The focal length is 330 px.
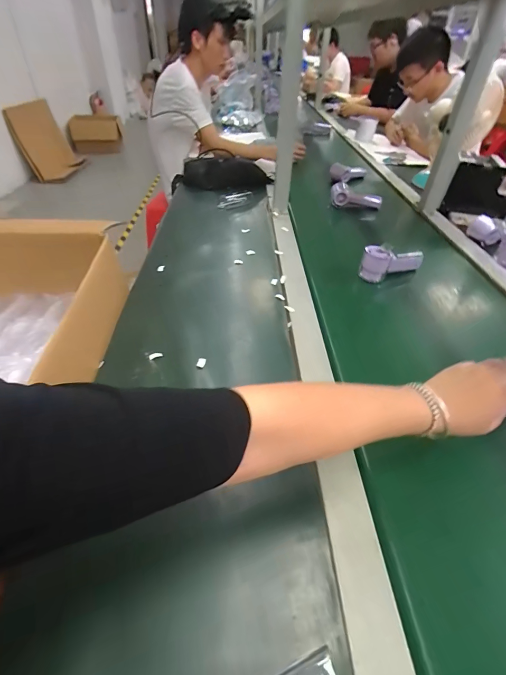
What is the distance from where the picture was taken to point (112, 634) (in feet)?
0.963

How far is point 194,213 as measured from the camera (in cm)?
100.7

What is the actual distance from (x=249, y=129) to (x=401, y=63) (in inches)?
31.72

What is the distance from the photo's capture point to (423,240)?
1119 millimetres

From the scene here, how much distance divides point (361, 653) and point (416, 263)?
0.674m

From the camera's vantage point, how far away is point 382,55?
6.711 feet

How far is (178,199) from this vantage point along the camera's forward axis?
42.18 inches

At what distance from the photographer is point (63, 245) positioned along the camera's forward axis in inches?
25.41

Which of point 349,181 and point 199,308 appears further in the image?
point 349,181

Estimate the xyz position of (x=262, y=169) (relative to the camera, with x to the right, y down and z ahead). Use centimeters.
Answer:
(3.4, -60.8, 121.0)

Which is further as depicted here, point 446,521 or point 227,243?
point 227,243

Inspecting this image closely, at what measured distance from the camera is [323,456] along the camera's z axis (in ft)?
0.992

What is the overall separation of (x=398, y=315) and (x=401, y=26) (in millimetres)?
2144

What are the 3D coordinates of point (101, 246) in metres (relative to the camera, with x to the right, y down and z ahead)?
(-0.282, -0.170, 0.622)

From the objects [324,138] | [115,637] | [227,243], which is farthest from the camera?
[324,138]

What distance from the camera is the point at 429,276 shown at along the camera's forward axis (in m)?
1.201

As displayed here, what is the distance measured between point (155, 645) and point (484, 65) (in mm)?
1175

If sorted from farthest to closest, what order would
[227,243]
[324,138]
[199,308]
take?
[324,138], [227,243], [199,308]

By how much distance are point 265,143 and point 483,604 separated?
1.553 metres

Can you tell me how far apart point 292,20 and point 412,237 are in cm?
70.8

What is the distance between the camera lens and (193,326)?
713mm

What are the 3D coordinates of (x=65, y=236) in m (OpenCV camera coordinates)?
(-0.362, -0.195, 0.643)

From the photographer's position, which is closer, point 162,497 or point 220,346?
point 162,497
